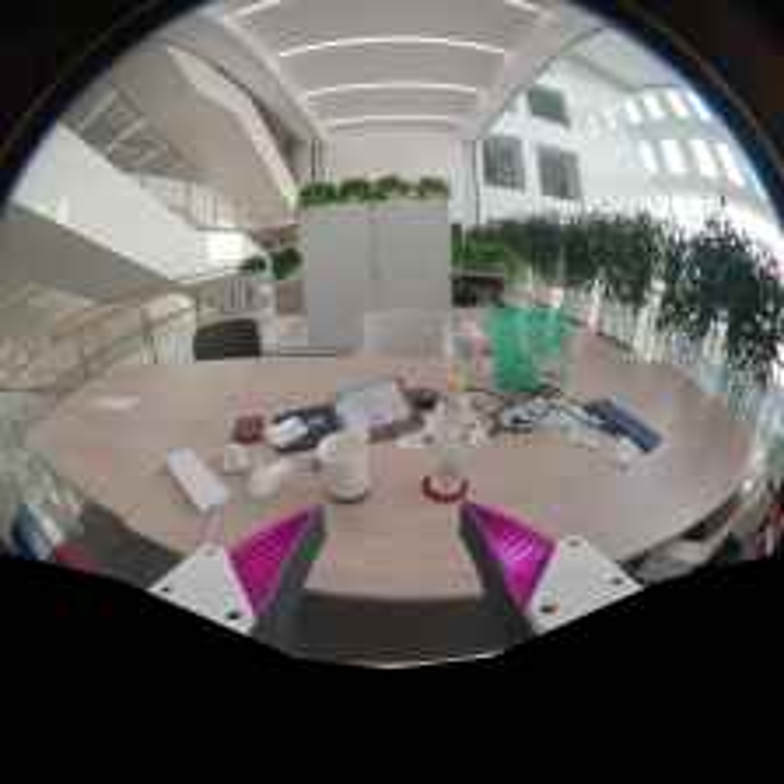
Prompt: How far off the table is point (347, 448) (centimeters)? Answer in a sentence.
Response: It's 7.9 centimetres up.

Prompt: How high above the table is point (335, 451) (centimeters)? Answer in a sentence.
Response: It's 7.6 centimetres up.

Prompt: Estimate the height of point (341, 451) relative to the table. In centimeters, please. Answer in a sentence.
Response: It's 7.4 centimetres up.

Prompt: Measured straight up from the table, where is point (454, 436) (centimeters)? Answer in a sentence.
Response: Its height is 13.5 centimetres.

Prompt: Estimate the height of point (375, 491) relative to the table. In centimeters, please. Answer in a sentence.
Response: Its height is 0.0 centimetres.

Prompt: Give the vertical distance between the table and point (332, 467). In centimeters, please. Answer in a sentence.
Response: It's 9.1 centimetres up.

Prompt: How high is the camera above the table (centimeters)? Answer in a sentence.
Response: The camera is at 41.5 centimetres.

